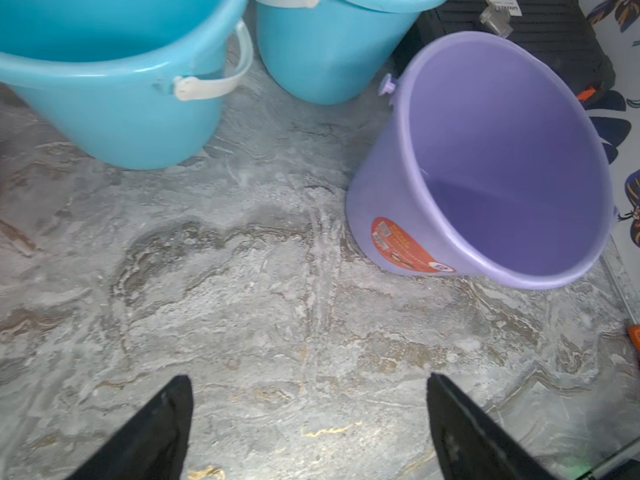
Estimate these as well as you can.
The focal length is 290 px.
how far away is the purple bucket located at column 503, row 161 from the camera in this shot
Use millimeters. 308 mm
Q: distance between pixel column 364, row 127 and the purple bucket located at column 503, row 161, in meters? 0.162 m
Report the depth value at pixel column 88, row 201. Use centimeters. 26.6 cm
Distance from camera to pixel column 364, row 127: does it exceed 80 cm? no
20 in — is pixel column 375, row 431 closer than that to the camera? yes
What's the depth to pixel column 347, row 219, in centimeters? 34.7 cm
